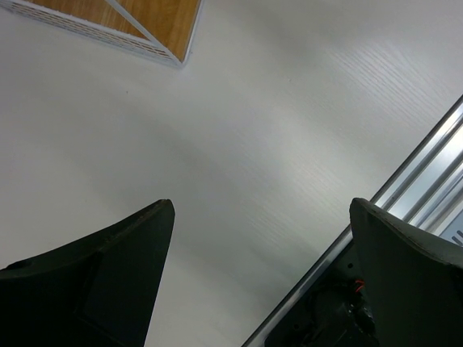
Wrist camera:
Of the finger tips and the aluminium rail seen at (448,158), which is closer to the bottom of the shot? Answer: the finger tips
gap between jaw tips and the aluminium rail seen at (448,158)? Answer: 32.1 cm
